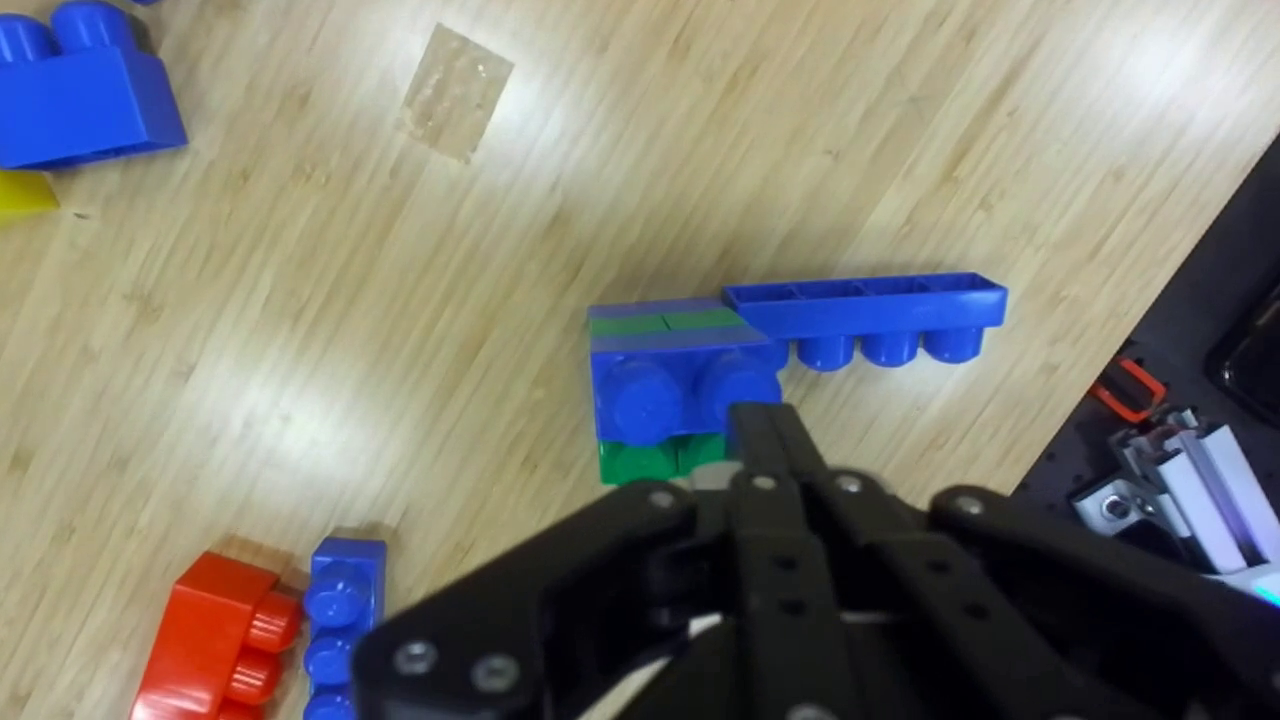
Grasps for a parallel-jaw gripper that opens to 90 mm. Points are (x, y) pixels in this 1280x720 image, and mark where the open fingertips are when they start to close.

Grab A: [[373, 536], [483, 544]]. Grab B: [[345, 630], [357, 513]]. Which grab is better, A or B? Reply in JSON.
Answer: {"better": "B", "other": "finger_hits_object"}

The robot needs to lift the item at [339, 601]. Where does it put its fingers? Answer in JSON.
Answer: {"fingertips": [[293, 547], [405, 603]]}

